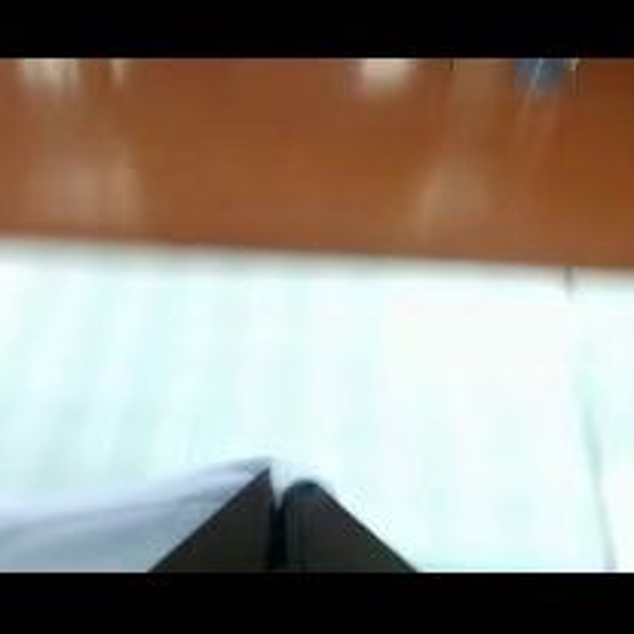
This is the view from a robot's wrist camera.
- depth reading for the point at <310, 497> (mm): 172
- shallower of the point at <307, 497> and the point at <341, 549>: point at <341, 549>
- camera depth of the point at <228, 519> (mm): 154
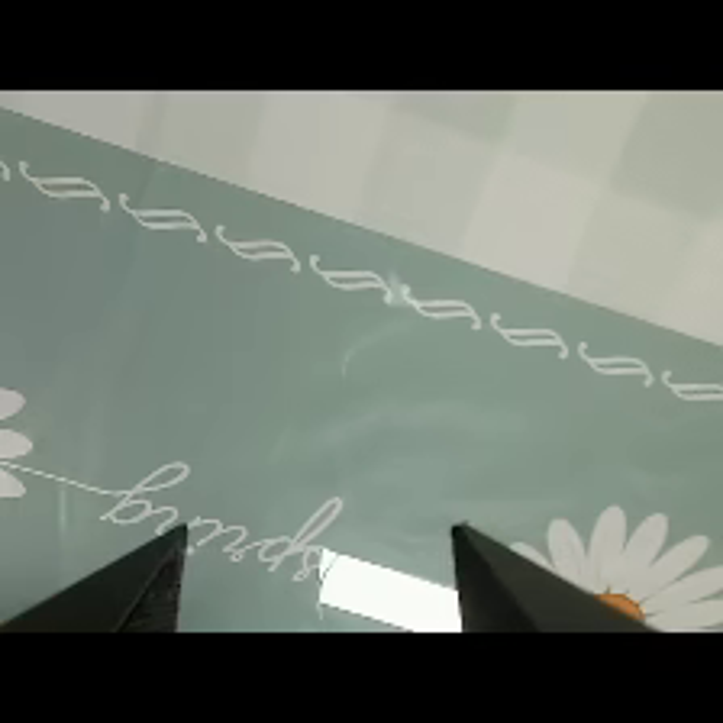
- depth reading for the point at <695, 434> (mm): 306
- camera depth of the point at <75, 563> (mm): 333
